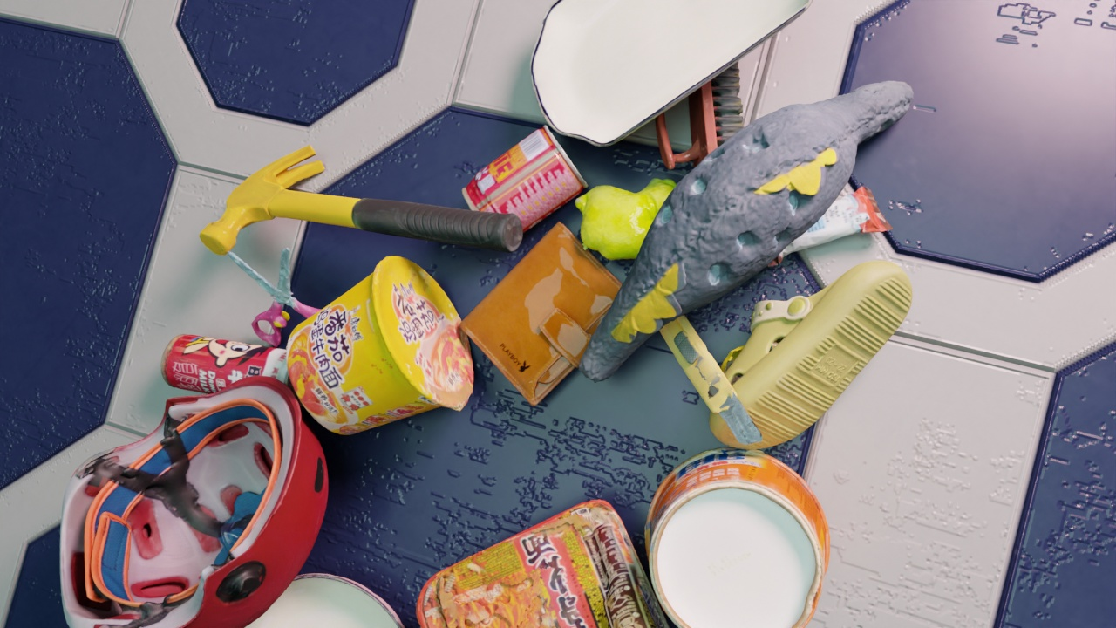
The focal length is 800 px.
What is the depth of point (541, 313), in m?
0.686
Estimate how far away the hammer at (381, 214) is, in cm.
69.7
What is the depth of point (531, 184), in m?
0.667
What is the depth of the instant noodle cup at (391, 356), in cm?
68.7
